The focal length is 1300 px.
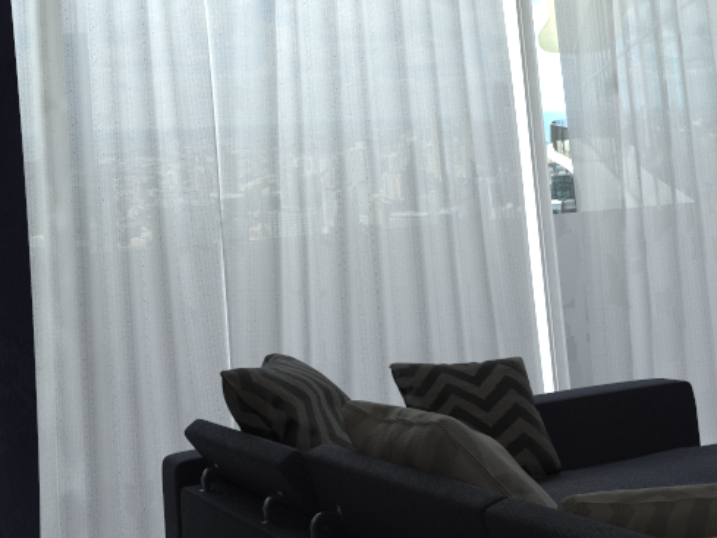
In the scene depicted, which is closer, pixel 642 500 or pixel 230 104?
pixel 642 500

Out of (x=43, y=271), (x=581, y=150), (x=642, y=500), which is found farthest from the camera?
(x=581, y=150)

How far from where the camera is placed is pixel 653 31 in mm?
4754

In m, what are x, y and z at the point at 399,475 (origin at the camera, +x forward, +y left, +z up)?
(2.30, -0.07, -0.35)

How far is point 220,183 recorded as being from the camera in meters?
4.23

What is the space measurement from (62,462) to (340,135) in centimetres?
132

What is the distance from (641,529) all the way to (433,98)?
9.34ft

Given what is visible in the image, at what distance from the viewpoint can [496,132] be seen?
4.60 meters

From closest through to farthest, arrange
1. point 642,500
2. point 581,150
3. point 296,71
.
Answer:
point 642,500
point 296,71
point 581,150

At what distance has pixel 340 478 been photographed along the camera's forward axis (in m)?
2.54

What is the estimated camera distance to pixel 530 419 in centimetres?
371

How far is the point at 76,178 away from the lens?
13.2ft

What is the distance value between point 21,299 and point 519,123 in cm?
187

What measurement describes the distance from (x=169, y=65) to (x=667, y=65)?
1.92m

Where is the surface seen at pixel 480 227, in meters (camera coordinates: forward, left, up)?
(4.51, -0.42, 0.14)

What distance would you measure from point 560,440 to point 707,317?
3.88 feet

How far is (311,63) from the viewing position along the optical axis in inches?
173

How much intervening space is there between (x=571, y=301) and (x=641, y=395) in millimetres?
896

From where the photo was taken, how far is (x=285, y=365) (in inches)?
134

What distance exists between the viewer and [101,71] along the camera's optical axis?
13.5 feet

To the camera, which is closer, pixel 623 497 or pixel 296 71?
pixel 623 497

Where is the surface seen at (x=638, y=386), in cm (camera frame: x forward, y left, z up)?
(404, -86, -36)

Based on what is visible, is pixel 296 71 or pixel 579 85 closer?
pixel 296 71
